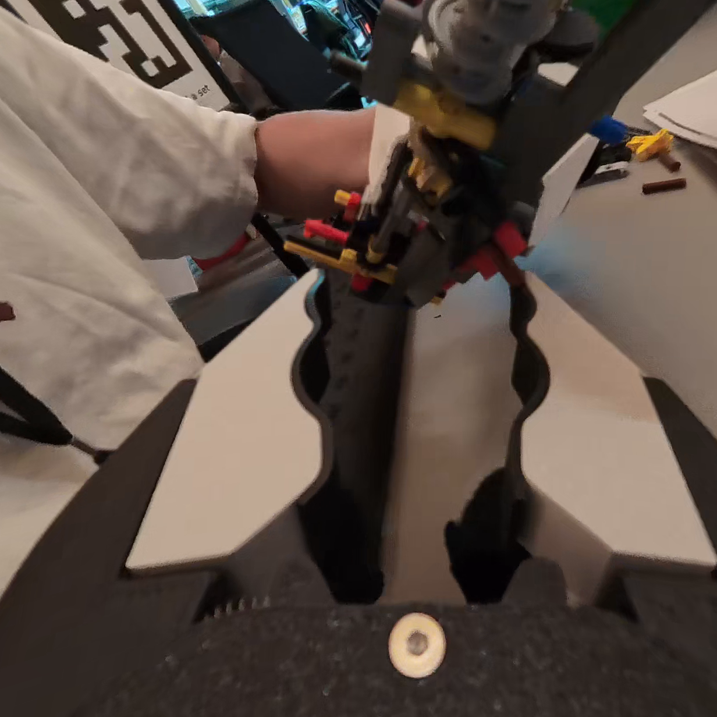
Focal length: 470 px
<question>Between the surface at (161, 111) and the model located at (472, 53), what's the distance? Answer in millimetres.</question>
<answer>about 386 mm</answer>
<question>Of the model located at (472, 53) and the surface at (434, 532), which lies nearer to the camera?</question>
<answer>the model located at (472, 53)</answer>
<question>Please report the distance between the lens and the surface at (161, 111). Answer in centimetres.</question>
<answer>about 39.2 cm</answer>
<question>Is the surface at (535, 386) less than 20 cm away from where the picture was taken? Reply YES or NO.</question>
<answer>YES</answer>
